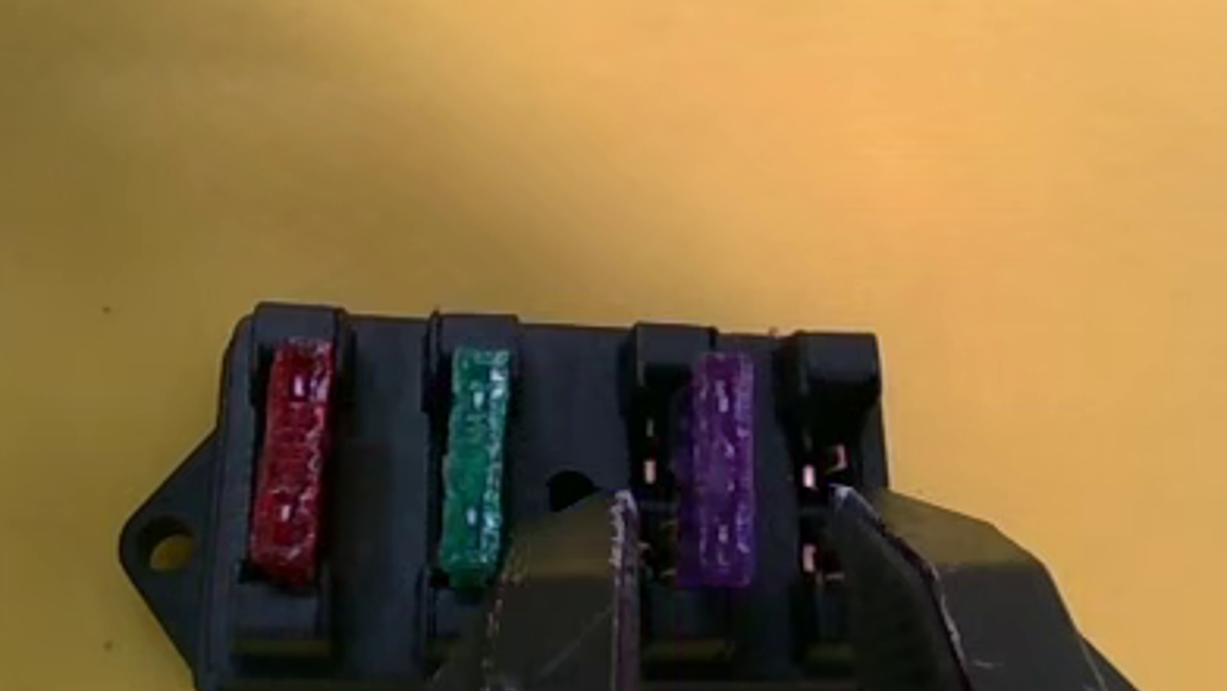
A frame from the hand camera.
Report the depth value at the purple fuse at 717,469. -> 0.117 meters.
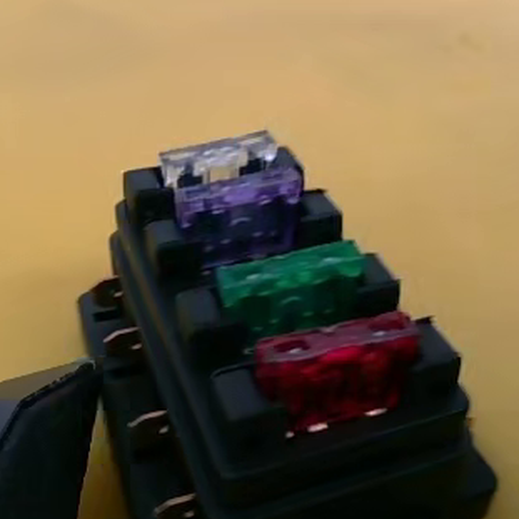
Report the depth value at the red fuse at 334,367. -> 0.084 meters.
